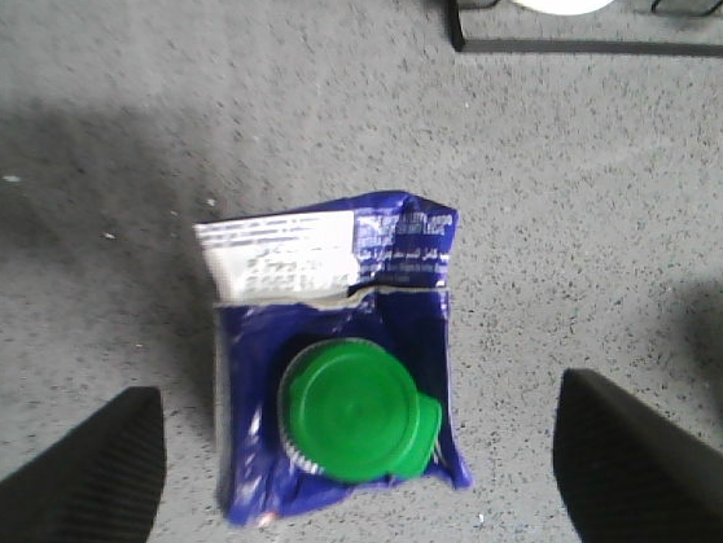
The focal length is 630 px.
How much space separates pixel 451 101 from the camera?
0.404 m

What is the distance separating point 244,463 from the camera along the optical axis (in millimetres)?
161

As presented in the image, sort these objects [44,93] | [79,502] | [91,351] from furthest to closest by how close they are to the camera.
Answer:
[44,93]
[91,351]
[79,502]

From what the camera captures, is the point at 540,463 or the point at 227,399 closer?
the point at 227,399

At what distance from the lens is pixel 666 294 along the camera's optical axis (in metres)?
0.393

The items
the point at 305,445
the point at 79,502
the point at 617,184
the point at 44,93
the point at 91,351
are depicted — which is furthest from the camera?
the point at 617,184

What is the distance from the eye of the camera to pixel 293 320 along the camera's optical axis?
16.2cm

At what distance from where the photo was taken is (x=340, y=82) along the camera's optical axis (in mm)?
396

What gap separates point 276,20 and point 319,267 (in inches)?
11.20

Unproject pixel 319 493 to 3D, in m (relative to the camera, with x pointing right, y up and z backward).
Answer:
(-0.010, -0.055, -0.160)

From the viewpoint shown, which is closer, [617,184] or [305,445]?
[305,445]

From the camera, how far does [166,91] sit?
377 millimetres

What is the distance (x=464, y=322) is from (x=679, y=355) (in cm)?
13.5

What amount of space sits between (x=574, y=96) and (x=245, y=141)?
218mm

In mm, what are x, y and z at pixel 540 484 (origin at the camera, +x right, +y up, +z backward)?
(100, -118, -355)

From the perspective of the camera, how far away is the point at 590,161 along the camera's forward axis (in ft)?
1.338

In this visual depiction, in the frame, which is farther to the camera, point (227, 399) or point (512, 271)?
point (512, 271)

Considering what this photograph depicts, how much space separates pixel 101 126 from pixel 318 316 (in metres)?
0.262

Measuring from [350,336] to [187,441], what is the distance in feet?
0.663

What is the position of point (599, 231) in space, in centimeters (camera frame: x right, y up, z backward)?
(15.0, 2.5, -39.7)

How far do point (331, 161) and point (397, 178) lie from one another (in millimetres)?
41

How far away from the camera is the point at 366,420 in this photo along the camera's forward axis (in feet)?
0.506

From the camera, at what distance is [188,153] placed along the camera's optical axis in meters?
0.370
